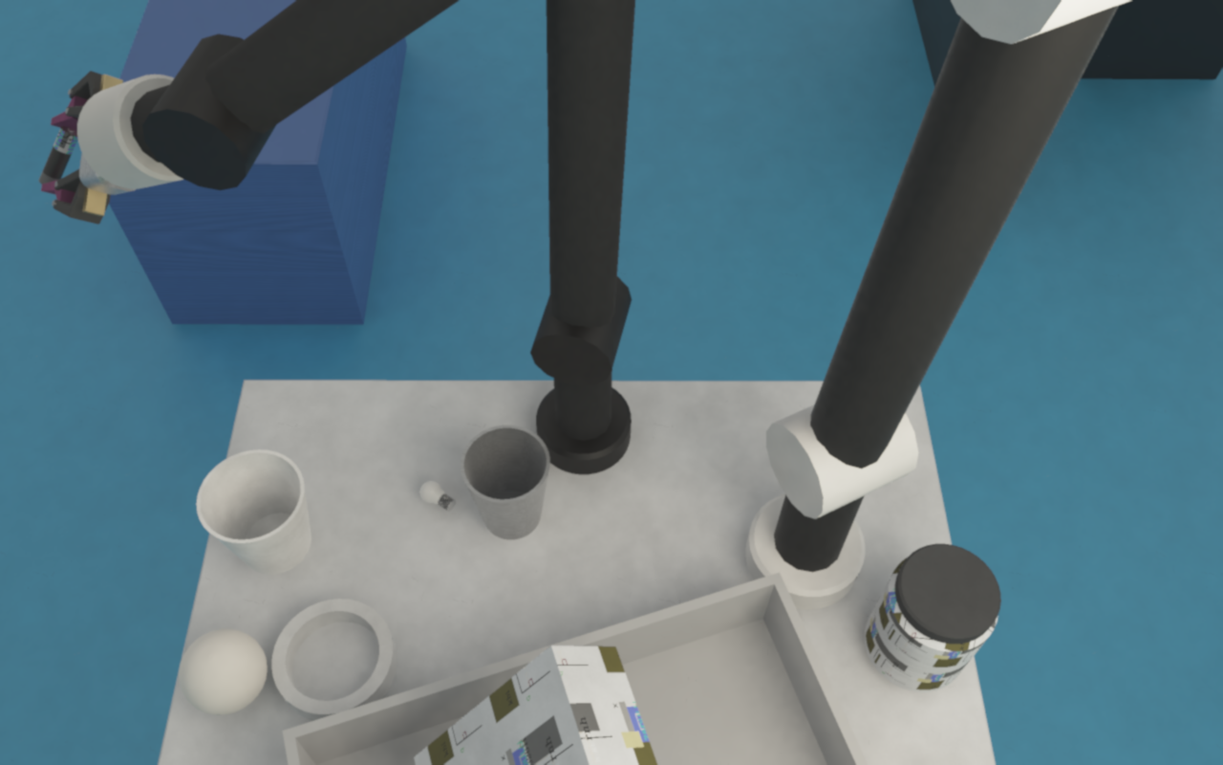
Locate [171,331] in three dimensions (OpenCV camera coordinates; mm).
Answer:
(-859, -100, 2131)

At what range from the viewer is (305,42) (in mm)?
638

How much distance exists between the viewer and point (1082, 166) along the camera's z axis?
95.07 inches

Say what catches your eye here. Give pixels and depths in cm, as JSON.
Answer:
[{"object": "jar", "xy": [933, 617], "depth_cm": 81.6}, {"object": "bulb", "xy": [437, 495], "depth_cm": 98.4}]

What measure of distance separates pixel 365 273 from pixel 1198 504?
5.264ft

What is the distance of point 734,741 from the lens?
876 mm

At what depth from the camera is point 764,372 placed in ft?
6.861

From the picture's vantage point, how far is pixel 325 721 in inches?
31.88

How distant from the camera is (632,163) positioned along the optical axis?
7.894 ft

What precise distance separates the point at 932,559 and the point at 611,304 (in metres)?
0.317

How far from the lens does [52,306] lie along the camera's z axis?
216.2 cm

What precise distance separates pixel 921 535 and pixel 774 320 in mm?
1207

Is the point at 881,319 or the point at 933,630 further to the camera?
the point at 933,630

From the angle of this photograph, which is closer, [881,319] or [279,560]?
[881,319]

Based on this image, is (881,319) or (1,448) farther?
(1,448)

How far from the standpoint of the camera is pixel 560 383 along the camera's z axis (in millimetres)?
936

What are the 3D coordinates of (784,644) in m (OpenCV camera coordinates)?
(0.142, 0.215, 0.893)

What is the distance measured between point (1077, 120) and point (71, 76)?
2.331m
